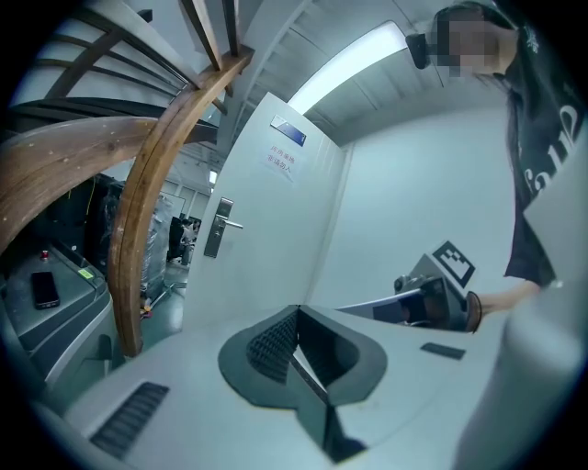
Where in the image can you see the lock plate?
[218,229]

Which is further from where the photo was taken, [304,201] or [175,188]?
[175,188]

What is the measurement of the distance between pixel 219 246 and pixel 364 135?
1578 millimetres

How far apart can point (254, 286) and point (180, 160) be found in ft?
15.147

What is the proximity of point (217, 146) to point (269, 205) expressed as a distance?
241.7 cm

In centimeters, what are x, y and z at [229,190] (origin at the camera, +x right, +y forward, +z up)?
(-37.9, 73.0, 26.0)

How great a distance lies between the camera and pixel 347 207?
1.082 metres

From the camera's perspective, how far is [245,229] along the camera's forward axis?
2.654 feet

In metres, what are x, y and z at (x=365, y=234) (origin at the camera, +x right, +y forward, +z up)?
(0.489, 0.913, 0.008)

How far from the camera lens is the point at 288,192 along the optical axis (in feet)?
3.080

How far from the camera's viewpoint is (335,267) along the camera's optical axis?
102.0 cm

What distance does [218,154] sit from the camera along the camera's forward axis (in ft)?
8.260

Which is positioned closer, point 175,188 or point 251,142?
point 251,142

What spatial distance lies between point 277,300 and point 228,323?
39.52 inches

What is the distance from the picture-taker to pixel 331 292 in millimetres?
986

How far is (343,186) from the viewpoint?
116.2 centimetres

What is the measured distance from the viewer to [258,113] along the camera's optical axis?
0.744 metres

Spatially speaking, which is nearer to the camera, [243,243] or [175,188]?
[243,243]
